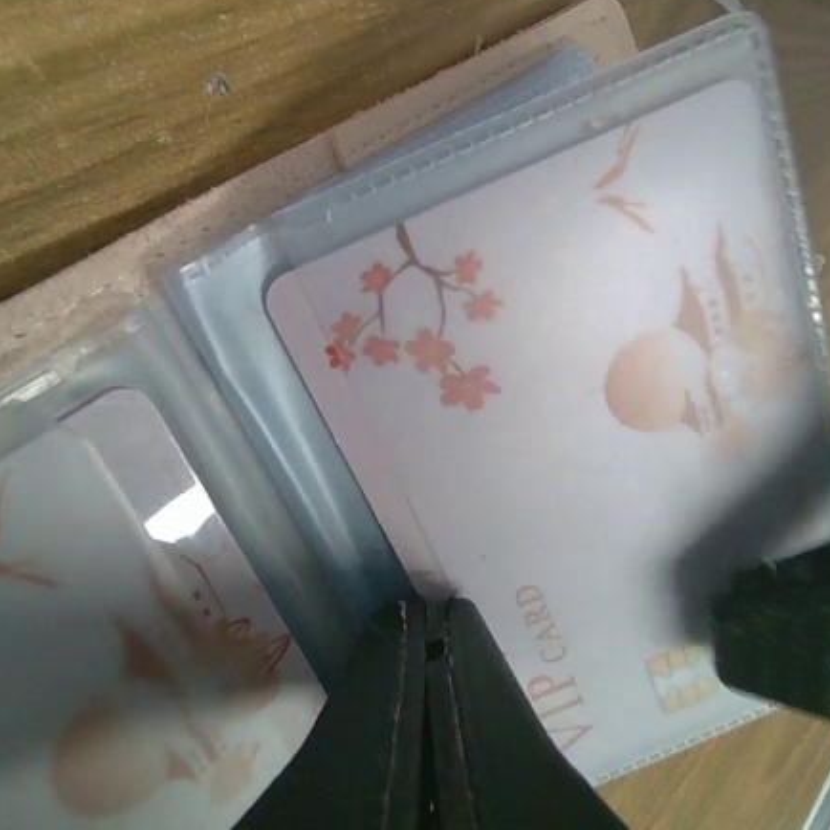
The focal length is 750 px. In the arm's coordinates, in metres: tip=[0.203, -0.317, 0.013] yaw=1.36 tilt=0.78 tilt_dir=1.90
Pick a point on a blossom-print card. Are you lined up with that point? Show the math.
Blossom-print card: at (559, 366)
Going straight down, the gripper lands at: (413, 640)
Offset right in the picture ≈ 0.009 m
Offset up in the picture ≈ 0.037 m
Picture right, in the arm's axes = (cos(yaw), sin(yaw)) = (cos(1.36), sin(1.36)) = (0.209, 0.978)
Picture up, in the arm's axes = (-sin(yaw), cos(yaw)) = (-0.978, 0.209)
Move = offset right × picture right + offset up × picture up = 0.009 × (0.209, 0.978) + 0.037 × (-0.978, 0.209) = (-0.034, 0.017) m
Goal = tip + move = (0.203, -0.317) + (-0.034, 0.017) = (0.169, -0.300) m
Distance to move = √((-0.034)² + 0.017²) = 0.038 m
Lined up (within 0.02 m)? 0.038 ≥ 0.02, so no
